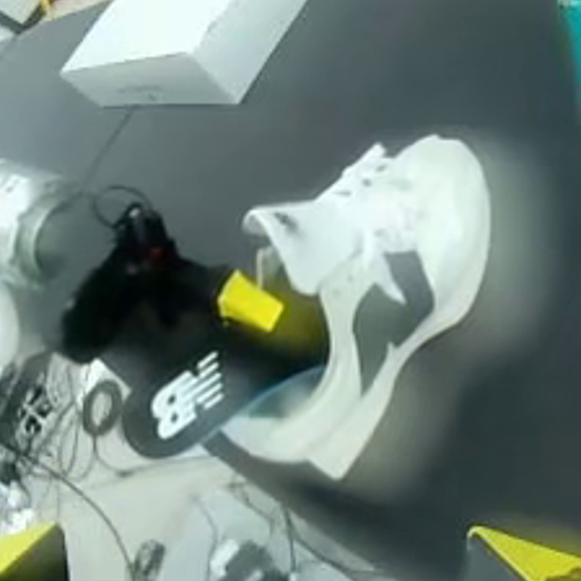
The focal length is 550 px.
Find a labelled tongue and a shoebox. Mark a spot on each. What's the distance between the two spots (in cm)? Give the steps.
Labelled tongue: pixel (309, 239), depth ≈ 33.3 cm
Shoebox: pixel (206, 9), depth ≈ 60.1 cm
Difference in the image plane ≈ 37.2 cm
Depth difference = 60.1 - 33.3 = 26.8 cm
Total distance = sqrt(difference in the image plane^2 + depth difference^2) = sqrt(37.2^2 + 26.8^2) = 45.8 cm
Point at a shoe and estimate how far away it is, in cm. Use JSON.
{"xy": [390, 247], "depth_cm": 36.2}
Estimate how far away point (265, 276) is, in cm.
39.0
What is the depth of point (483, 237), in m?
0.392
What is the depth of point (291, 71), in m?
0.614
